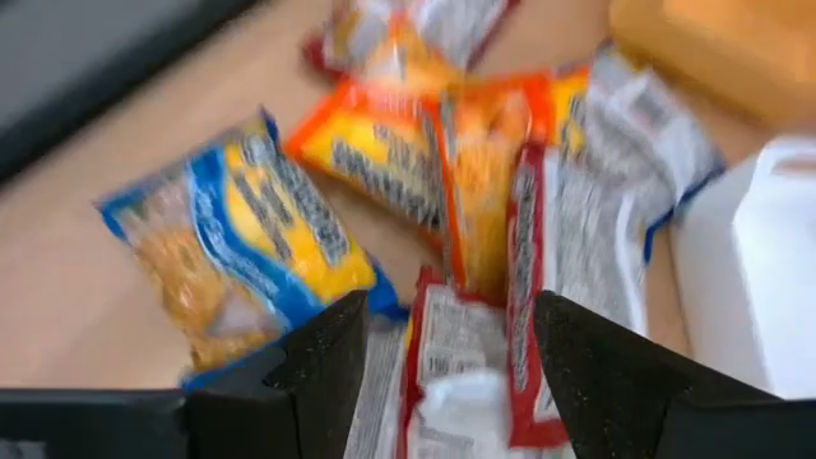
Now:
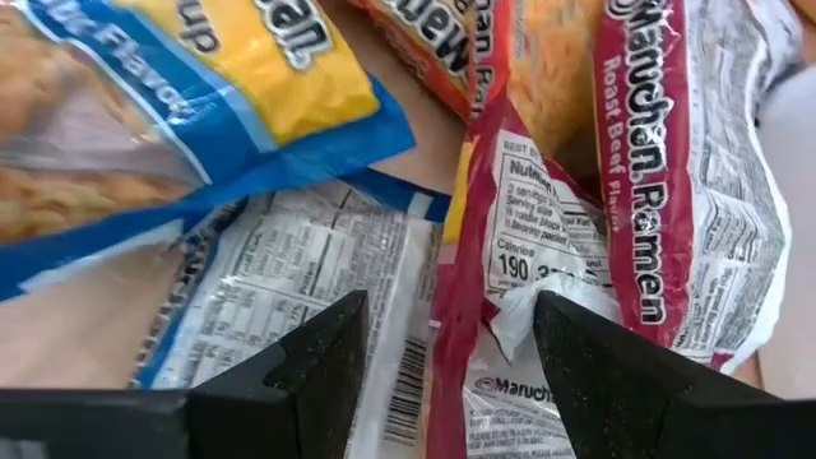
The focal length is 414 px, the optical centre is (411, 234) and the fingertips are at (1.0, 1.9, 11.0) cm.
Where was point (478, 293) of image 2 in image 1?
[414, 384]
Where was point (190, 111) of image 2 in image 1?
[281, 294]
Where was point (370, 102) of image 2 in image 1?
[372, 278]
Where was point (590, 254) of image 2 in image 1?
[493, 351]
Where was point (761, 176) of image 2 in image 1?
[622, 295]
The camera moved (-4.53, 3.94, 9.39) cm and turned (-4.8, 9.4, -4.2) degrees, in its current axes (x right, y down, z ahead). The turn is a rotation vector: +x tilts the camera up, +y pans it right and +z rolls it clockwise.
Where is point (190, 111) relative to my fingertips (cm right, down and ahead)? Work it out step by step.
Match in image 1: (281, 294)
Lens distortion: small
With the camera's turn undone = (281, 294) rotated by (4.8, -9.4, 4.2) degrees = (200, 249)
Shift in y = 249 - 111 = 138 px
Pixels from centre = 249 - 234 = 15 px
Depth = (focal length × move down - pixels from centre × move ahead) / shift = (414 × 3.94 - 15 × 9.39) / 138 = (1631.16 - 140.85) / 138 = 1490.31 / 138 = 10.8 cm
Right of the camera = (x - centre x) × depth / focal length = (190 - 411) × 10.8 / 414 = -5.8 cm
Down from the camera = (y - centre y) × depth / focal length = (111 - 234) × 10.8 / 414 = -3.2 cm
From the fingertips = (right, down, depth) - fingertips = (-5.8, -3.2, 10.8) - (1.0, 1.9, 11.0) = (-6.8, -5.1, -0.2) cm
Would the fingertips close on that exact spot? no
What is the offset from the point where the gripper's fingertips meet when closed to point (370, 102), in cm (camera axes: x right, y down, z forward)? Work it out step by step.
Match in image 1: (372, 278)
Lens distortion: small
With the camera's turn undone = (372, 278) rotated by (4.8, -9.4, 4.2) degrees = (300, 238)
Shift in y = 238 - 102 = 136 px
Pixels from centre = 238 - 234 = 4 px
Depth = (focal length × move down - pixels from centre × move ahead) / shift = (414 × 3.94 - 4 × 9.39) / 136 = (1631.16 - 37.56) / 136 = 1593.6 / 136 = 11.7 cm
Right of the camera = (x - centre x) × depth / focal length = (370 - 411) × 11.7 / 414 = -1.2 cm
Down from the camera = (y - centre y) × depth / focal length = (102 - 234) × 11.7 / 414 = -3.7 cm
From the fingertips = (right, down, depth) - fingertips = (-1.2, -3.7, 11.7) - (1.0, 1.9, 11.0) = (-2.2, -5.6, 0.7) cm
Would the fingertips close on that exact spot? no
